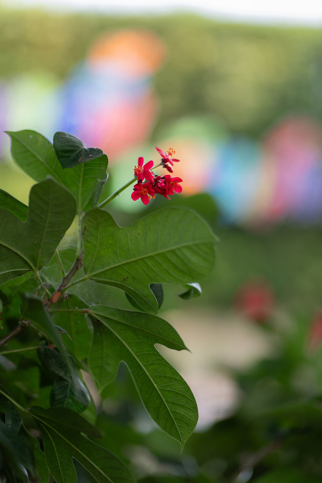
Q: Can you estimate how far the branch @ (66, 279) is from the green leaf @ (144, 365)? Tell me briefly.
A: It's about 8.1 centimeters.
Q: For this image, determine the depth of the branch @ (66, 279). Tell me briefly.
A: Approximately 44.1 centimeters.
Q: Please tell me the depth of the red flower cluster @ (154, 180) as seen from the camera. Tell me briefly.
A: Depth: 46.2 centimeters.
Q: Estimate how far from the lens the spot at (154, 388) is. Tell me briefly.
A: The camera is 44.4 centimeters from the spot at (154, 388).
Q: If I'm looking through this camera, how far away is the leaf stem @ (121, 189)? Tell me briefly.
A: I'd say 44.7 centimeters.
